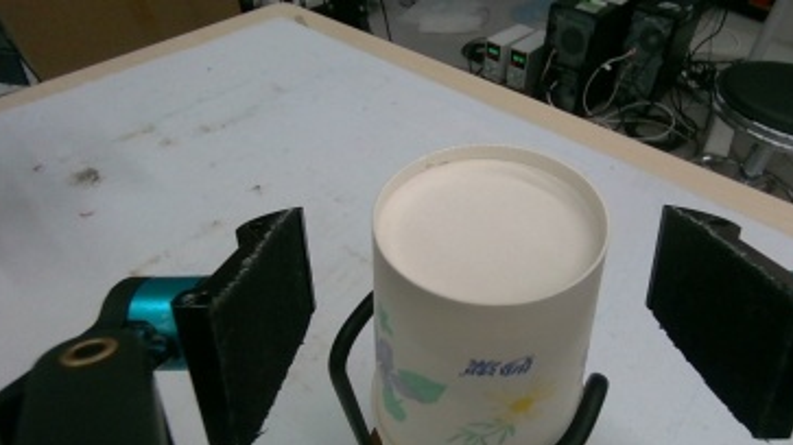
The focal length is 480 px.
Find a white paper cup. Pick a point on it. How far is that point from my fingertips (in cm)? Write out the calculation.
Where the fingertips would meet: pixel (480, 288), depth ≈ 11.2 cm
White paper cup: pixel (490, 217), depth ≈ 11.1 cm
Forward = object depth − fingertip depth = 11.1 − 11.2 = -0.1 cm
Right of the fingertips ≈ 0.2 cm
Down from the fingertips ≈ -1.7 cm
Total distance = √(forward² + right² + down²) = √((-0.1)² + 0.2² + (-1.7)²) = 1.7 cm
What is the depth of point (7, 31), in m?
1.514
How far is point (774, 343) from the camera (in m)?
0.075
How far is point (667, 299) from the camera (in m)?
0.106
